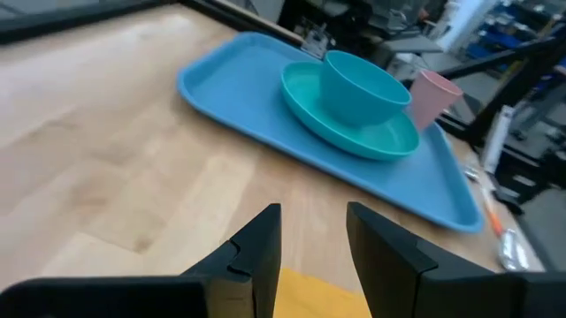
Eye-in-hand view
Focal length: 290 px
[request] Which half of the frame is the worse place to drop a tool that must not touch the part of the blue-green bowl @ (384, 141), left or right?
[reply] right
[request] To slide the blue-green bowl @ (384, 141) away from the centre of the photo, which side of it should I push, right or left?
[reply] left
